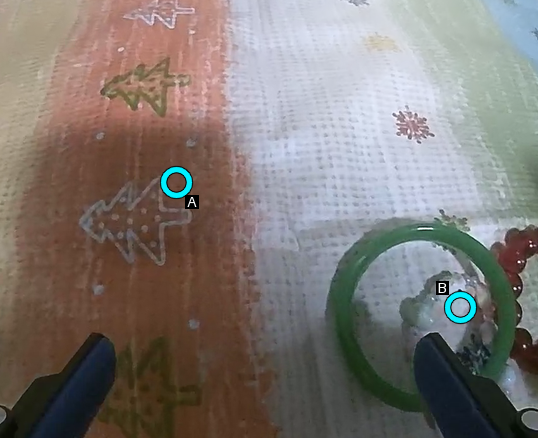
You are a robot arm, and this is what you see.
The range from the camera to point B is 6 inches.
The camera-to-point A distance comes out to 6 inches.
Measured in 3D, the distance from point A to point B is 5 inches.
